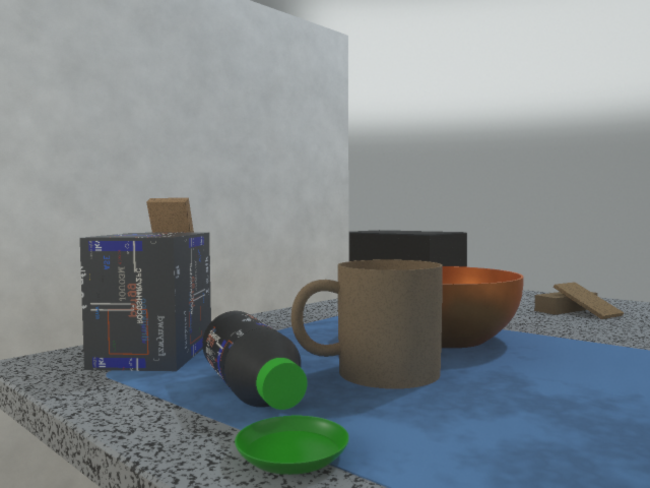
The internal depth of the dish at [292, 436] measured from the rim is 7 mm.
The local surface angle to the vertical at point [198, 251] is 0°.
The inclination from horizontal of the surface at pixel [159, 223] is 68°.
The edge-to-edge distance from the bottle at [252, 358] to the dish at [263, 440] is 6 mm.
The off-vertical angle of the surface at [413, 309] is 0°.
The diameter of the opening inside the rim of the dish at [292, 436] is 62 mm.
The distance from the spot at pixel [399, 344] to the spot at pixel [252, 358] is 119 mm.
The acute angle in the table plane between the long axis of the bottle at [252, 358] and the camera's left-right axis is 66°.
